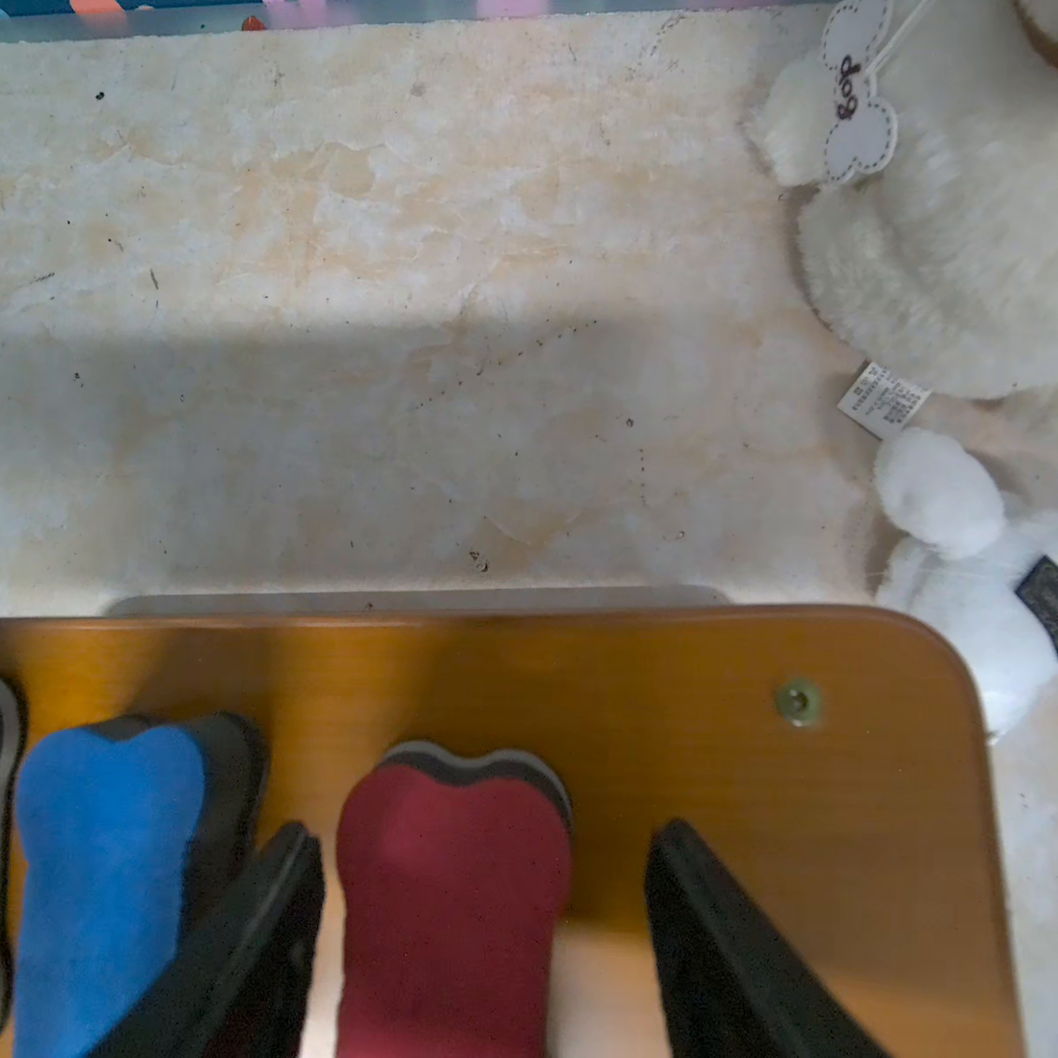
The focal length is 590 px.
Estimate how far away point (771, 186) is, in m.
0.27
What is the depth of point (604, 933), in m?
0.11
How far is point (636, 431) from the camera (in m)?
0.26
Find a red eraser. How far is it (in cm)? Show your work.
Location: (453, 878)
Edge pixels: (345, 899), (569, 899)
Apparent size = 569 - 345 = 224 px
Physical size ≈ 3.5 cm
Distance = focal length × physical size / apparent size = 590 × 3.5 / 224 = 9.2 cm
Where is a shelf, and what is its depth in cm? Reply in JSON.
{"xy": [740, 733], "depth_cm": 10.8}
